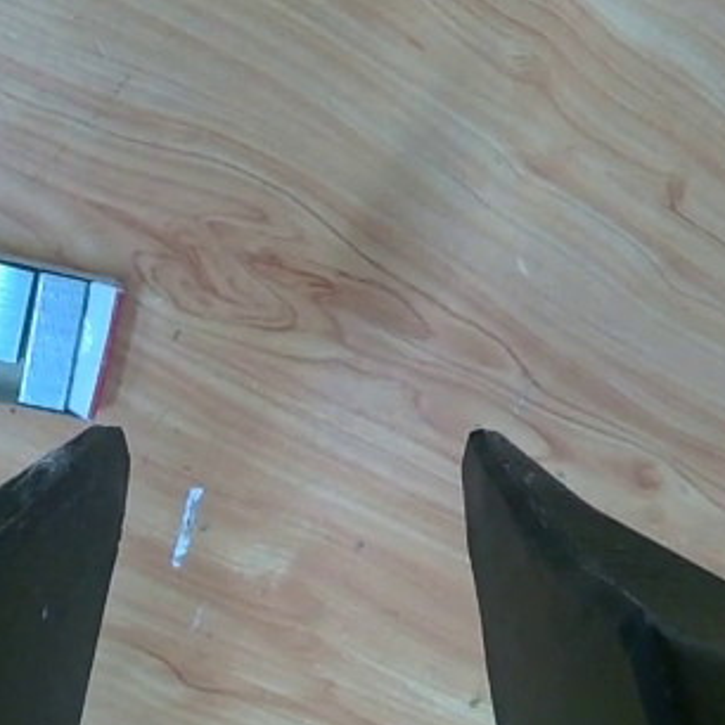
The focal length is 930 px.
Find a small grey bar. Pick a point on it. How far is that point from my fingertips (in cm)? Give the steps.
Where the fingertips would meet: at (291, 454), depth: about 14.9 cm
Small grey bar: at (62, 297), depth: about 23.9 cm
Ahead = object depth - fingertip depth = 23.9 - 14.9 = 9.0 cm
Right of the fingertips: about -6.3 cm
Down from the fingertips: about -2.9 cm
Distance = sqrt(ahead^2 + right^2 + down^2) = sqrt(9.0^2 + (-6.3)^2 + (-2.9)^2) = 11.4 cm
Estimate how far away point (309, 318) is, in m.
0.254
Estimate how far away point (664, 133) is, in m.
0.249
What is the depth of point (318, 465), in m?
0.265
